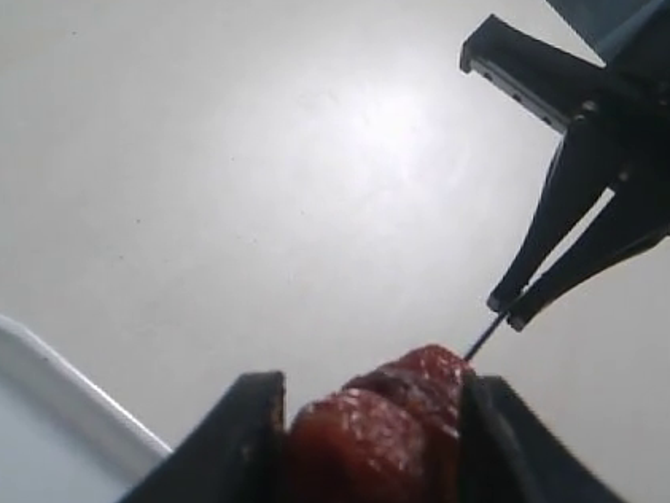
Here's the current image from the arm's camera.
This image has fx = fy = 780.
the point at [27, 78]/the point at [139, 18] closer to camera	point at [27, 78]
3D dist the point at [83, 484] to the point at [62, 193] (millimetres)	132
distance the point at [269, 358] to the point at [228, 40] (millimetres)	210
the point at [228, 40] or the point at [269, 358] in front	point at [269, 358]
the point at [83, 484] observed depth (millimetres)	313
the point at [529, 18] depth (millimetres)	775
